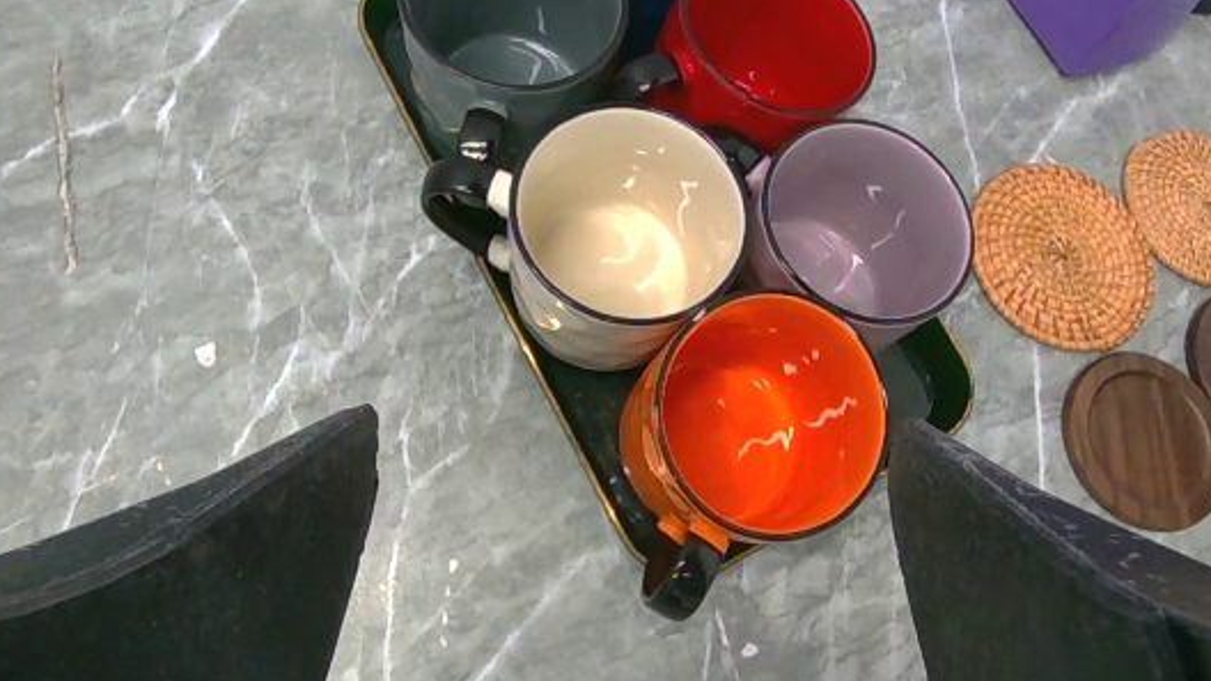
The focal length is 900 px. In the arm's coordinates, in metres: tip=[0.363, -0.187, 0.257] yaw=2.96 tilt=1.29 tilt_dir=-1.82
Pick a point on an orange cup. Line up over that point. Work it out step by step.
Orange cup: at (753, 427)
Where the gripper would land: (524, 594)
Error right in the picture ≈ 0.093 m
Error up in the picture ≈ 0.071 m
Picture right, in the arm's axes = (cos(yaw), sin(yaw)) = (cos(2.96), sin(2.96)) = (-0.984, 0.181)
Picture up, in the arm's axes = (-sin(yaw), cos(yaw)) = (-0.181, -0.984)
Move = error right × picture right + error up × picture up = 0.093 × (-0.984, 0.181) + 0.071 × (-0.181, -0.984) = (-0.104, -0.053) m
Target = tip + move = (0.363, -0.187) + (-0.104, -0.053) = (0.259, -0.240) m
Length of the move = √((-0.104)² + (-0.053)²) = 0.117 m
Lined up before the move (within 0.02 m)? 0.117 ≥ 0.02, so no
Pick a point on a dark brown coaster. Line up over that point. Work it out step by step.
Dark brown coaster: at (1141, 432)
Where the gripper would land: (524, 594)
Error right in the picture ≈ 0.295 m
Error up in the picture ≈ 0.086 m
Picture right, in the arm's axes = (cos(yaw), sin(yaw)) = (cos(2.96), sin(2.96)) = (-0.984, 0.181)
Picture up, in the arm's axes = (-sin(yaw), cos(yaw)) = (-0.181, -0.984)
Move = error right × picture right + error up × picture up = 0.295 × (-0.984, 0.181) + 0.086 × (-0.181, -0.984) = (-0.306, -0.031) m
Target = tip + move = (0.363, -0.187) + (-0.306, -0.031) = (0.057, -0.218) m
Length of the move = √((-0.306)² + (-0.031)²) = 0.308 m
Lined up before the move (within 0.02 m)? 0.308 ≥ 0.02, so no
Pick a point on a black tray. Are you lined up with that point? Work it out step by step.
Black tray: at (927, 370)
Where the gripper would land: (524, 594)
Error right in the picture ≈ 0.183 m
Error up in the picture ≈ 0.108 m
Picture right, in the arm's axes = (cos(yaw), sin(yaw)) = (cos(2.96), sin(2.96)) = (-0.984, 0.181)
Picture up, in the arm's axes = (-sin(yaw), cos(yaw)) = (-0.181, -0.984)
Move = error right × picture right + error up × picture up = 0.183 × (-0.984, 0.181) + 0.108 × (-0.181, -0.984) = (-0.200, -0.073) m
Target = tip + move = (0.363, -0.187) + (-0.200, -0.073) = (0.163, -0.260) m
Length of the move = √((-0.200)² + (-0.073)²) = 0.213 m
Lined up (within 0.02 m)? 0.213 ≥ 0.02, so no
